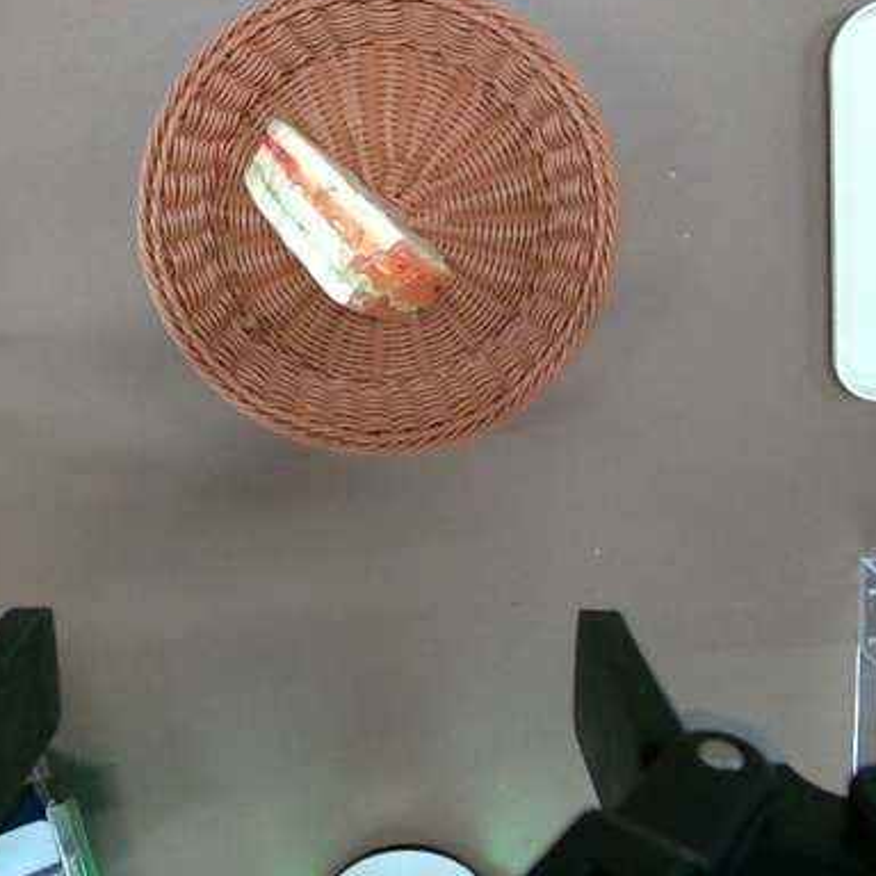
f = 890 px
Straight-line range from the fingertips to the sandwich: 346 mm.
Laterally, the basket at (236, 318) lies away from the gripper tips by 87 mm to the left.
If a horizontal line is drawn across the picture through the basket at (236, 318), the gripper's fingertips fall below it.
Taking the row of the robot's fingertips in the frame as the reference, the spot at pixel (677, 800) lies below it.
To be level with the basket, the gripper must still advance 431 mm.
